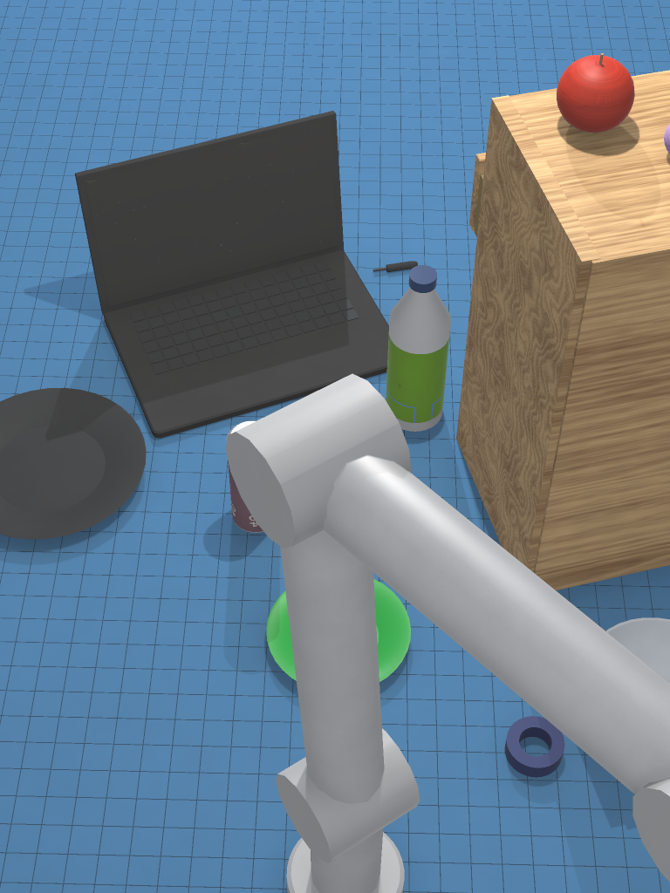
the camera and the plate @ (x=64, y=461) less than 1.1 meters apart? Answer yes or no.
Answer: No
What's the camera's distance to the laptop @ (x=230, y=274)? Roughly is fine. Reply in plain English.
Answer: The depth is 1.8 meters.
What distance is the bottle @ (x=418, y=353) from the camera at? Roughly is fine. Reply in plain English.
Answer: That's 1.6 meters.
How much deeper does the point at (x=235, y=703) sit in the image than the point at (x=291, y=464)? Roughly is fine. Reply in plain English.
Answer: I'd say 0.6 meters.
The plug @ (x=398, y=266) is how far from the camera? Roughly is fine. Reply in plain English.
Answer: It's about 1.9 meters away.
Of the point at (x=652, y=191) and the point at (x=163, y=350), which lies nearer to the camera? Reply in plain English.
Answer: The point at (x=652, y=191) is nearer.
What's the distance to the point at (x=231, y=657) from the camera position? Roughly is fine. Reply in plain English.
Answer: Roughly 1.5 meters from the viewpoint.
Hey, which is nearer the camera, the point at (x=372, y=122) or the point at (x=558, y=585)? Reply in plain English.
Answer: The point at (x=558, y=585) is in front.
